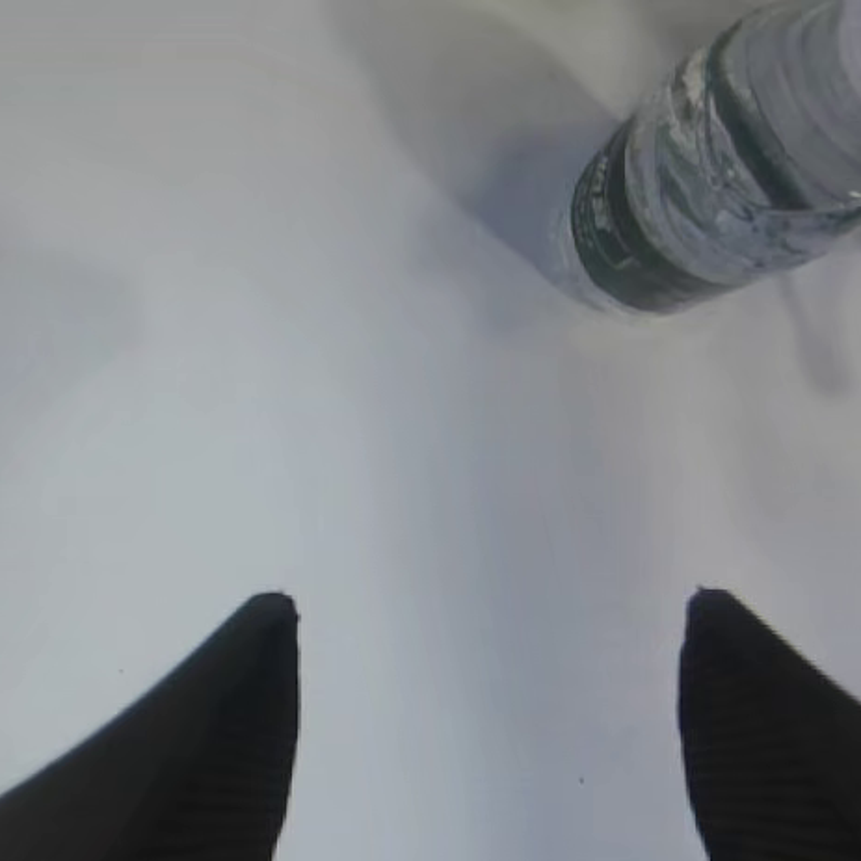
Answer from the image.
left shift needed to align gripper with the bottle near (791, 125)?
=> Nope
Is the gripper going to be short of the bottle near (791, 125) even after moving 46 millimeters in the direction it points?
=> Yep
